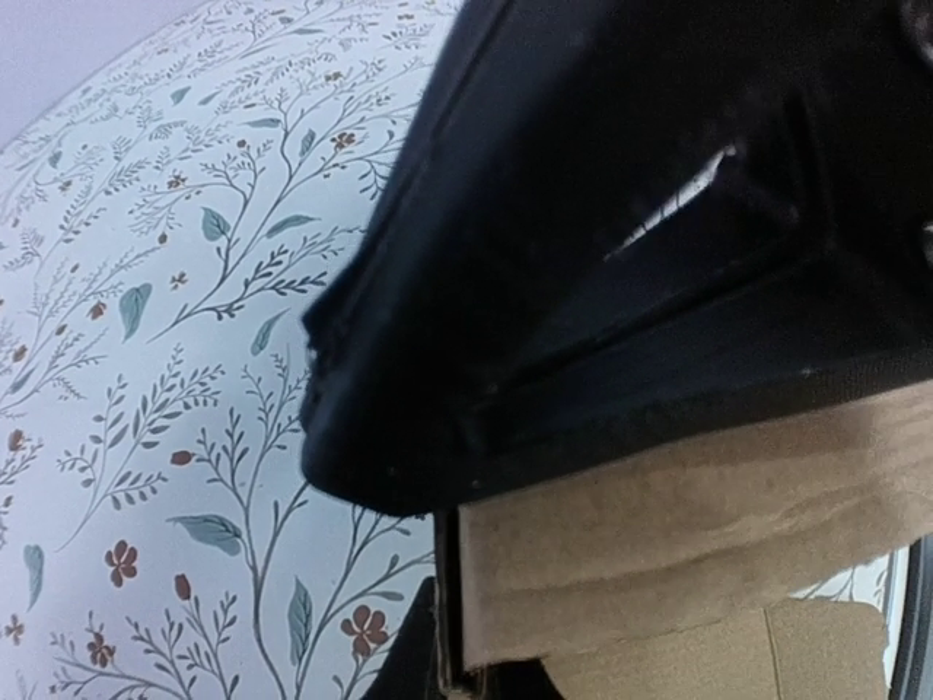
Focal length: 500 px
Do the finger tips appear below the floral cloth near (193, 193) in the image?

Yes.

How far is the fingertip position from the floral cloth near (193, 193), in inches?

10.3 inches in a straight line.

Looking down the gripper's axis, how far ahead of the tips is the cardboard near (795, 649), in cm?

Still 0.7 centimetres.

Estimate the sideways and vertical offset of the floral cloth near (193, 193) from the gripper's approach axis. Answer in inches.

You'd move 6.2 inches to the left and 2.4 inches up.

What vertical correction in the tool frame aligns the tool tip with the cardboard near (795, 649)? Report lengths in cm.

The up/down move of the end effector in its own frame that lines it up with the cardboard near (795, 649) is 6.6 centimetres down.

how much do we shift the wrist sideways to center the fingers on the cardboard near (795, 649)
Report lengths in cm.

Close to 11.9 centimetres to the right.

